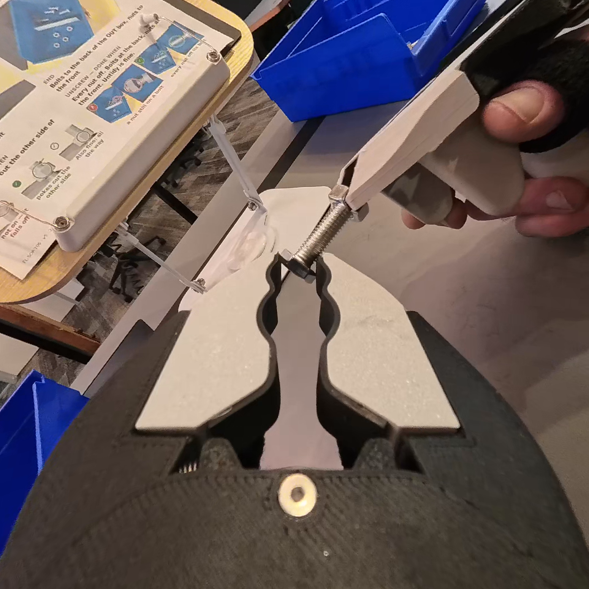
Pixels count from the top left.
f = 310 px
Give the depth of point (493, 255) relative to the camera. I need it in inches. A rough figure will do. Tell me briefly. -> From the lens, point (493, 255) is about 8 in away.
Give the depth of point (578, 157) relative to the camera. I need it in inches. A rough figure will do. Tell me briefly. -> From the lens, point (578, 157) is about 5 in away.
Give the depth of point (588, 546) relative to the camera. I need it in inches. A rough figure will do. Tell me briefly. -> From the lens, point (588, 546) is about 5 in away.
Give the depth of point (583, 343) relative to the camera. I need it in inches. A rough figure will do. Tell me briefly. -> From the lens, point (583, 343) is about 6 in away.
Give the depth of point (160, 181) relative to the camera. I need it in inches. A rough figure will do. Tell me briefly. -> From the lens, point (160, 181) is about 166 in away.
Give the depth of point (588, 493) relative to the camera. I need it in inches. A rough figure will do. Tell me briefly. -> From the lens, point (588, 493) is about 5 in away.
